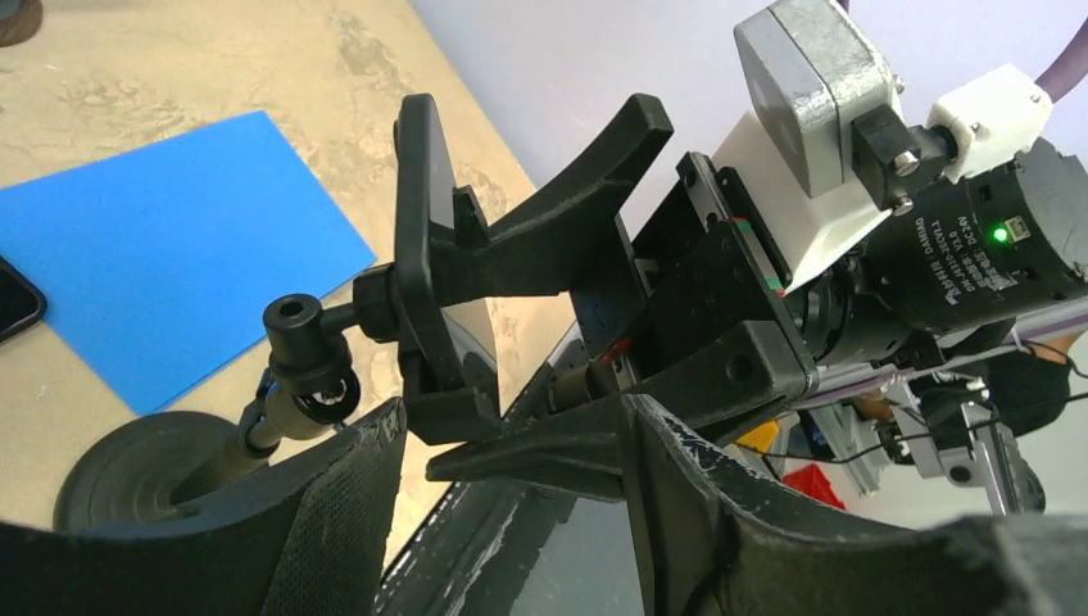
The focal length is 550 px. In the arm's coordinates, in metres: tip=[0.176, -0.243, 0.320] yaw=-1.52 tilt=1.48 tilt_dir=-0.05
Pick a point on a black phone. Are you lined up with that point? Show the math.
Black phone: pixel (21, 295)
Going straight down, the gripper lands at: (450, 438)
Gap right in the image ~ -0.125 m
Gap up in the image ~ 0.125 m
Image right, in the arm's axes = (cos(yaw), sin(yaw)) = (cos(-1.52), sin(-1.52)) = (0.051, -0.999)
Image up, in the arm's axes = (-sin(yaw), cos(yaw)) = (0.999, 0.051)
Move = gap right * image right + gap up * image up = -0.125 * (0.051, -0.999) + 0.125 * (0.999, 0.051) = (0.118, 0.131) m
New position = tip + move = (0.176, -0.243) + (0.118, 0.131) = (0.294, -0.112) m
Distance to move = sqrt(0.118**2 + 0.131**2) = 0.176 m
Lined up (within 0.02 m)? 0.176 >= 0.02, so no
